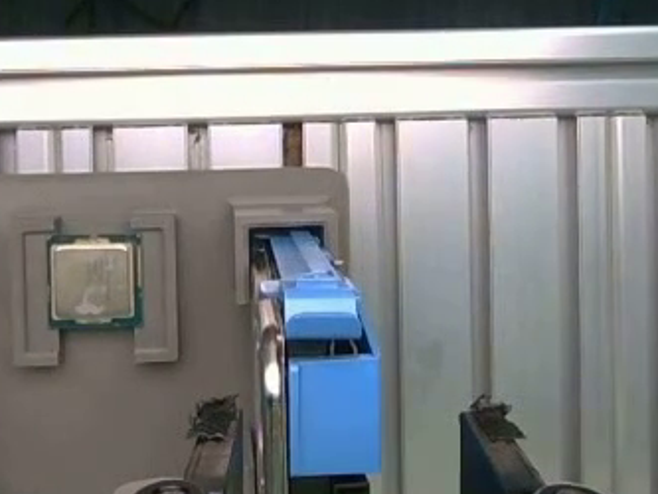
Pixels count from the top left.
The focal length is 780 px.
Wider than 80 mm? I mean the processor chip. (yes/no)
Answer:
no
